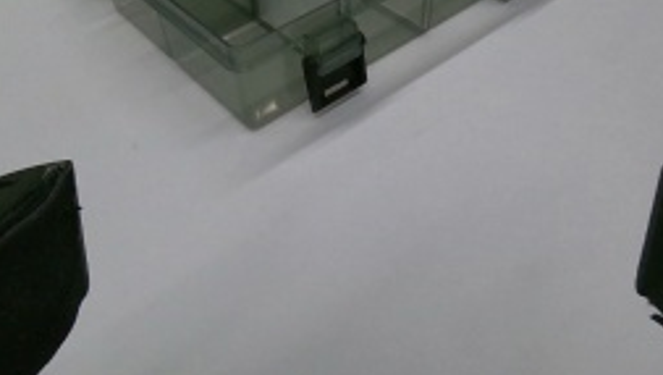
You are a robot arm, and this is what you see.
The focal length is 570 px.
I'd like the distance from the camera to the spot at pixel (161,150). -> 8.6 inches
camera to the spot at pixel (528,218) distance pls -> 7.5 inches
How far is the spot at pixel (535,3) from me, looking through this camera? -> 10.7 inches
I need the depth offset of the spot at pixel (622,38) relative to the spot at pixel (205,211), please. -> 2.1 inches
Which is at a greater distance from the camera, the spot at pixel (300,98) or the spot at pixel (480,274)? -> the spot at pixel (300,98)
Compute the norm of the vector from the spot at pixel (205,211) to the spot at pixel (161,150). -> 1.5 inches
